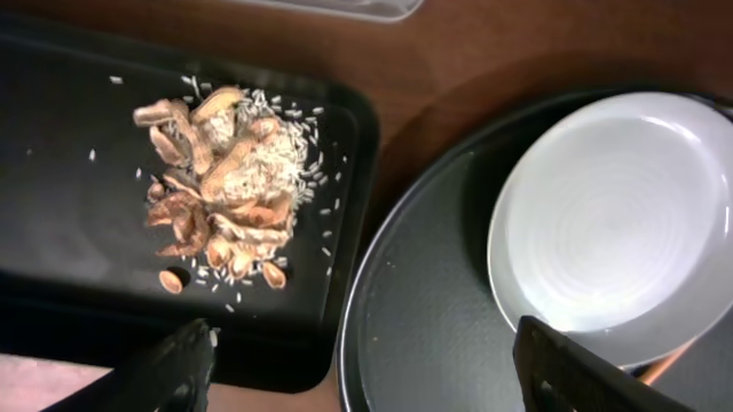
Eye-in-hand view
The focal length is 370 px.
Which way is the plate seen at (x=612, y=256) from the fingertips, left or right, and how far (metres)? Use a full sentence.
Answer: The horizontal offset in the image from the tool tip to the plate seen at (x=612, y=256) is 0.178 m to the right.
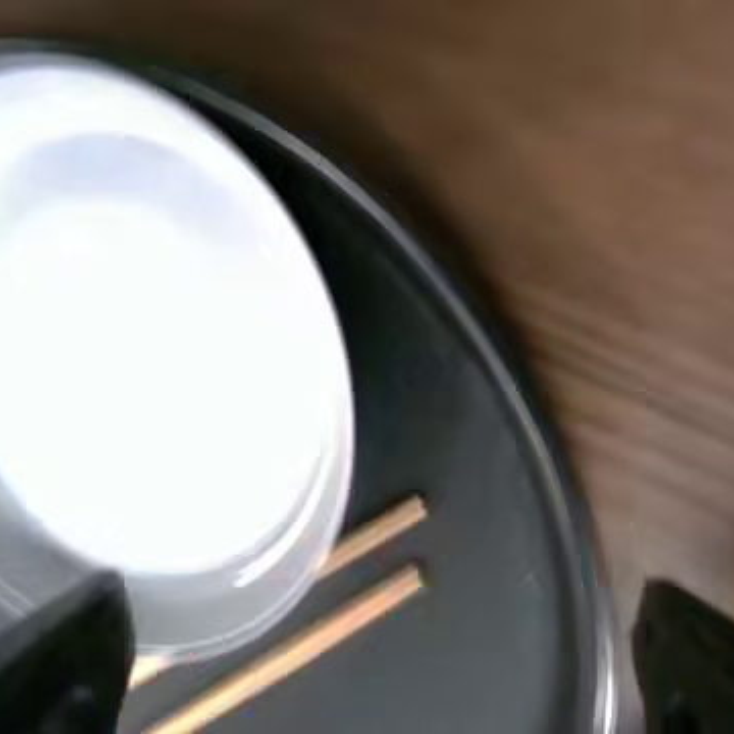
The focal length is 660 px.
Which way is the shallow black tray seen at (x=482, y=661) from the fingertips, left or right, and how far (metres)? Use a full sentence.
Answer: The horizontal offset in the image from the tool tip to the shallow black tray seen at (x=482, y=661) is 0.032 m to the right.
